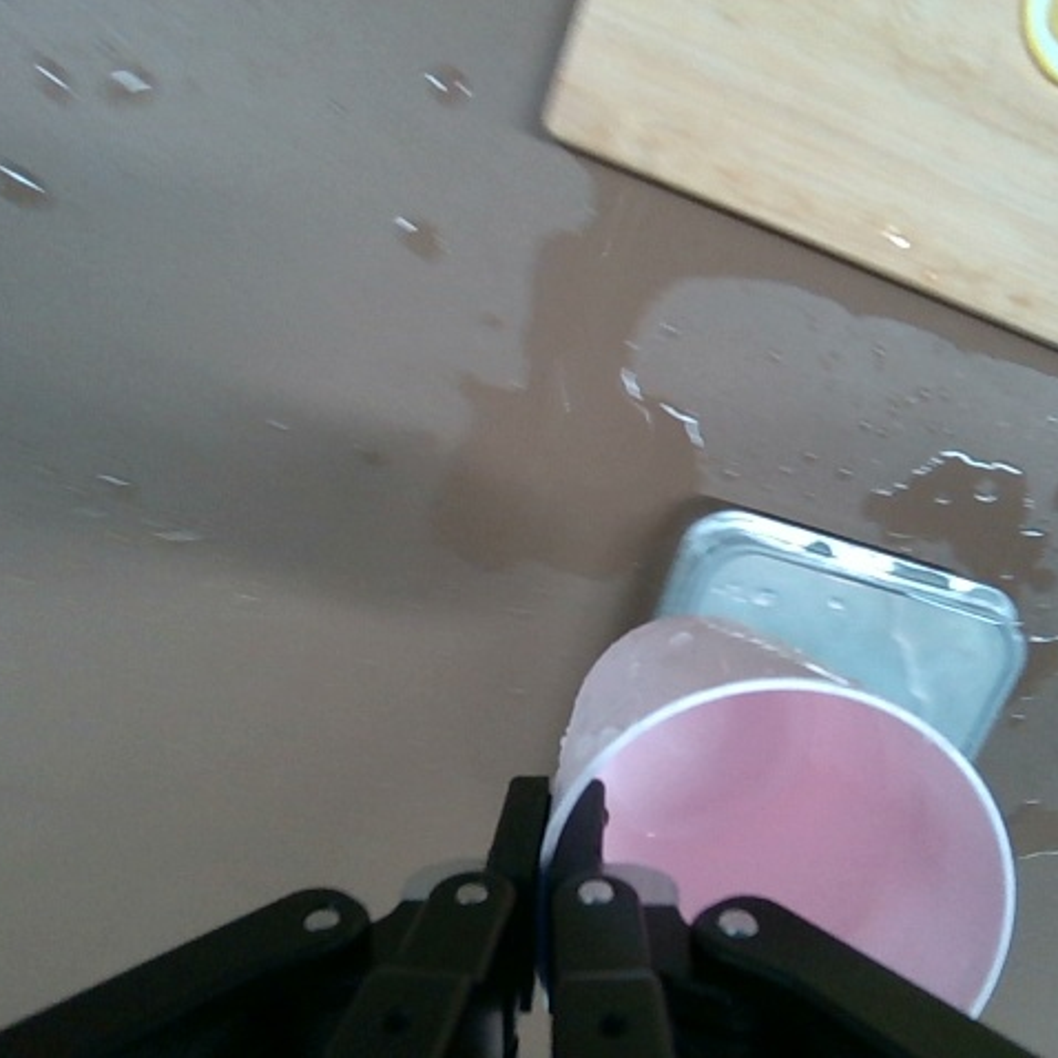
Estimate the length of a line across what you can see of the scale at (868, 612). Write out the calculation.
Actual size: about 14.9 cm
Opposite edges: (682, 536), (1012, 687)
Apparent size = sqrt((1012 - 682)^2 + (687 - 536)^2) = 363 px
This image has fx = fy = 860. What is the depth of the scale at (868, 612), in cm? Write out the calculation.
Distance from the camera = focal length * actual size / apparent size = 860 * 14.9 / 363 = 35.3 cm
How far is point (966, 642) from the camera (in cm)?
33.8
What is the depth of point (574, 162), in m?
0.306
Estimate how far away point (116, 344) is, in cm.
31.5
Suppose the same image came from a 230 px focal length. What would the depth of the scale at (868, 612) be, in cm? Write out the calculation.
Distance from the camera = focal length * actual size / apparent size = 230 * 14.9 / 363 = 9.4 cm
